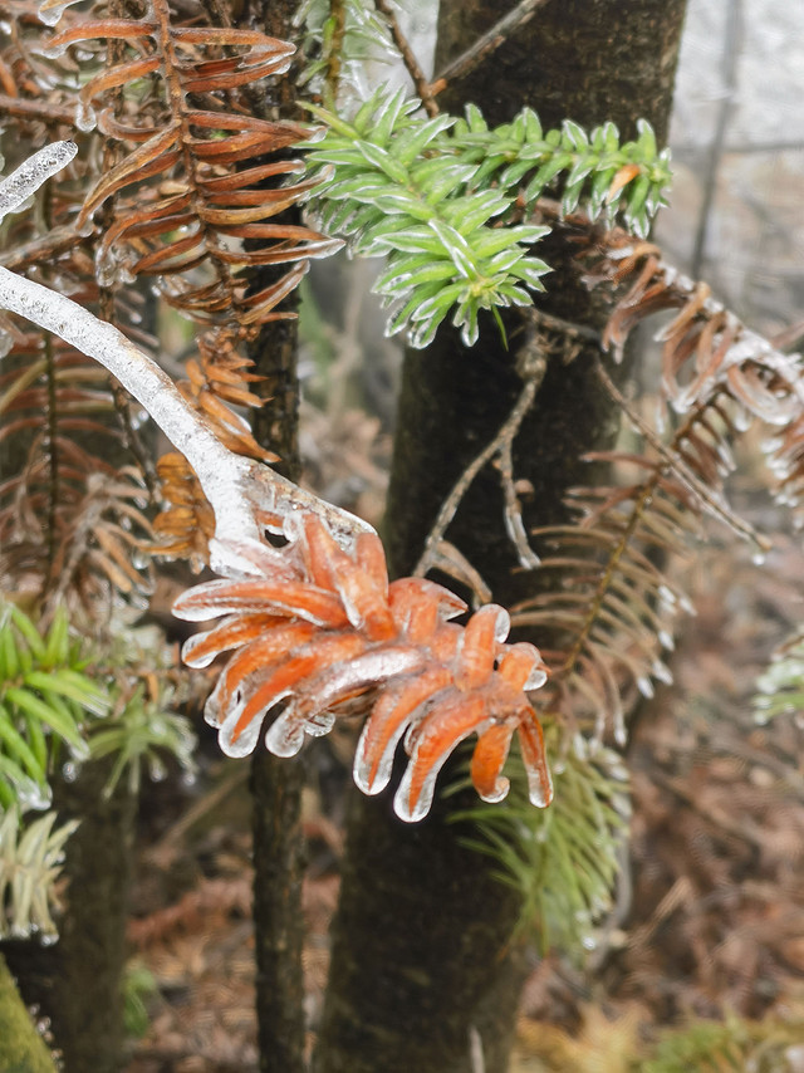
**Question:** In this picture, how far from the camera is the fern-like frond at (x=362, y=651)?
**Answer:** About 22.7cm.

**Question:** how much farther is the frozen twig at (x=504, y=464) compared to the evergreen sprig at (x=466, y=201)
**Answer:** About 4.6cm.

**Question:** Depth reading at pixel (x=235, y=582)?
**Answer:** About 22.9cm.

